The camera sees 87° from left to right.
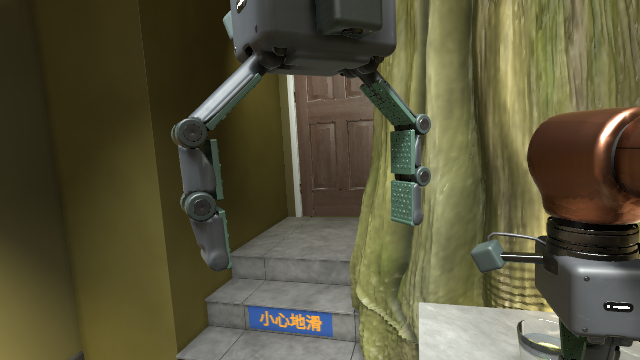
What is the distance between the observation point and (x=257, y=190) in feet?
8.21

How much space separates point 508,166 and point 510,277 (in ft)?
1.22

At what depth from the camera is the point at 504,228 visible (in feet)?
3.74

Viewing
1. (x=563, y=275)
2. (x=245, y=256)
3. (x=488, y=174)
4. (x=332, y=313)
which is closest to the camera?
(x=563, y=275)

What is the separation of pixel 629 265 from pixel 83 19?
78.90 inches

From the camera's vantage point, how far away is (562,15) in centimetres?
102.1

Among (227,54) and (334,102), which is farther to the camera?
(334,102)

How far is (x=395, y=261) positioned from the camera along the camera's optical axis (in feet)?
4.53

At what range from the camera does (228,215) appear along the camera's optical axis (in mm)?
2115

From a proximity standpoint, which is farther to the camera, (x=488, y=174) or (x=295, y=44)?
(x=488, y=174)

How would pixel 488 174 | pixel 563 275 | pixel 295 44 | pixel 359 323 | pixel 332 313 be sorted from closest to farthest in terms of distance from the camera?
pixel 295 44 → pixel 563 275 → pixel 488 174 → pixel 359 323 → pixel 332 313

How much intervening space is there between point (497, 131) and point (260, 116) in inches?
72.00

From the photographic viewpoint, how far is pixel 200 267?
183.4cm

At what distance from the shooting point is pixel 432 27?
1.17 metres

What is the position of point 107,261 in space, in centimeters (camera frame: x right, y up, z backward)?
(-106.1, -40.7, -169.4)

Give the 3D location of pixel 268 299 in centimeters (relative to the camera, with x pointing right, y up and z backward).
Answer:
(-27.6, -64.1, -182.0)

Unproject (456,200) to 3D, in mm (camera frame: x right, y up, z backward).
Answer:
(485, -73, -1206)

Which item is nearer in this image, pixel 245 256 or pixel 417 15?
pixel 417 15

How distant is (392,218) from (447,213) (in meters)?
0.99

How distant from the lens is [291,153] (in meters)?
2.99

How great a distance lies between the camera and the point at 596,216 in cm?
26.8

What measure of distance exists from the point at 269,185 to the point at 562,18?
2099 mm

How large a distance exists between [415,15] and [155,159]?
1.24m
